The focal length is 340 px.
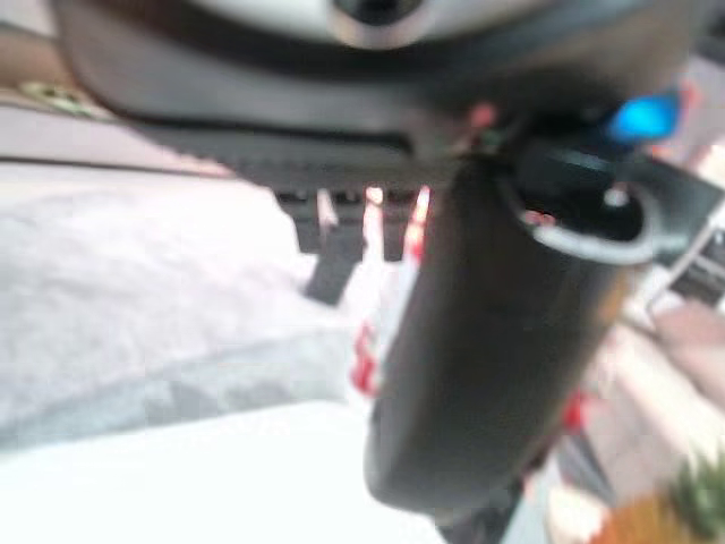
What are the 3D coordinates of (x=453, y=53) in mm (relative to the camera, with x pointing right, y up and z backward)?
(9, 28, -42)

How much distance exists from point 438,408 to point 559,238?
0.142 feet

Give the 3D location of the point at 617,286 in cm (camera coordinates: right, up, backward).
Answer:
(3.6, 0.0, -5.3)

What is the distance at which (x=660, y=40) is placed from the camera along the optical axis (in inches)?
1.61

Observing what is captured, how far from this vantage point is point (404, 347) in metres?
0.079

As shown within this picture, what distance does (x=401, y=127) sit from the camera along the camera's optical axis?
0.166 feet

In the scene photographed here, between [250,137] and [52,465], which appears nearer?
[250,137]

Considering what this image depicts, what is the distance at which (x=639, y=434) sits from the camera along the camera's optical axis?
960 mm

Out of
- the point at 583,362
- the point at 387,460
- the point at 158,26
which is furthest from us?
the point at 387,460

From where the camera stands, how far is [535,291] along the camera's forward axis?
2.21 inches

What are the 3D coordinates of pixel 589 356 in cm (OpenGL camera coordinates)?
(3.6, -1.3, -6.0)

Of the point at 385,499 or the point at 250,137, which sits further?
the point at 385,499

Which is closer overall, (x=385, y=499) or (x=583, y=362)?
(x=583, y=362)

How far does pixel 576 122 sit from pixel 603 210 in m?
0.014

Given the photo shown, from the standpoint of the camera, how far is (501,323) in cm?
6.0

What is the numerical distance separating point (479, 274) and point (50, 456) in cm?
30.1

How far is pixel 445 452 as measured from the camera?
3.22 inches

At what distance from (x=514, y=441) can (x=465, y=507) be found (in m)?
0.035

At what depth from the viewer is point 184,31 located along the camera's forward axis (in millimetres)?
38

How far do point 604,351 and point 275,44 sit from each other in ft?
0.230

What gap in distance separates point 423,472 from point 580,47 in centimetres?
9.0

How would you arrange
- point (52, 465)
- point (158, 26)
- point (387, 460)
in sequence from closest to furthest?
point (158, 26)
point (387, 460)
point (52, 465)

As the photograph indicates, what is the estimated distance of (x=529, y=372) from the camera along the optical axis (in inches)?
2.46
